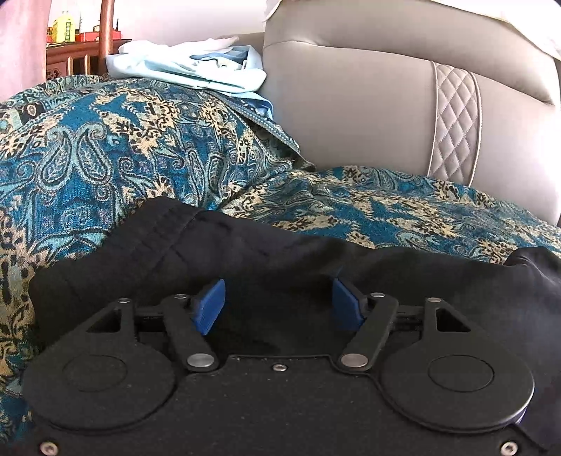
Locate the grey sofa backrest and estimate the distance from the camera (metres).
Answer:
(351, 105), 0.403 metres

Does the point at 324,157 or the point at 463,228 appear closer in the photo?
the point at 463,228

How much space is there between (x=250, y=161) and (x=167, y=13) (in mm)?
933

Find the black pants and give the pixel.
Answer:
(267, 246)

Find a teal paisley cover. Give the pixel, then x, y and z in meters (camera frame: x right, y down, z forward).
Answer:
(105, 147), at (-0.160, -0.067, 0.196)

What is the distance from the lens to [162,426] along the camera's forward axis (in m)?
0.036

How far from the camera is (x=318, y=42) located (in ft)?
1.403

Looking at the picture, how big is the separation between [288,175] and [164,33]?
3.024 feet

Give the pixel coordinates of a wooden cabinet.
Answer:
(70, 53)

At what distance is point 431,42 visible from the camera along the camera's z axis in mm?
346

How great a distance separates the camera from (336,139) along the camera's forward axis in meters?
0.424

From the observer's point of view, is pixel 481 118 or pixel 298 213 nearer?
pixel 298 213

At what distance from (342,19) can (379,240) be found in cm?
43.9

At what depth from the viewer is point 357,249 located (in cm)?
16.3

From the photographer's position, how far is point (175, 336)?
0.225 feet

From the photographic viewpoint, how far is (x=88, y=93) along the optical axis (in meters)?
0.234

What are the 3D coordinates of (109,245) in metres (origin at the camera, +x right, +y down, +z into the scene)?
(-0.119, 0.017, 0.155)

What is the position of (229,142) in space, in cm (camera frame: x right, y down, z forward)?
(-6.5, -10.1, 32.7)

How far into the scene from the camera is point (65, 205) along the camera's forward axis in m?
0.148

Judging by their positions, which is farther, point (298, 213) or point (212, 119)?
point (212, 119)

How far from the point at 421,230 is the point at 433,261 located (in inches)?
4.15
